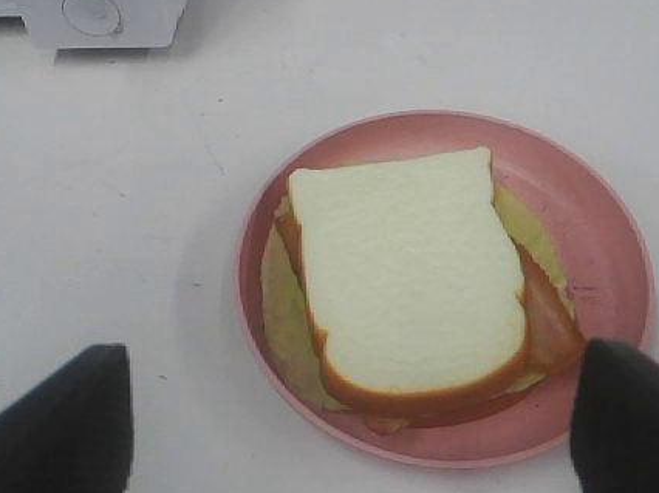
Left/right offset of the sandwich near [407, 282] with respect to the end effector? Answer in cm. No need to be exact.
right 3 cm
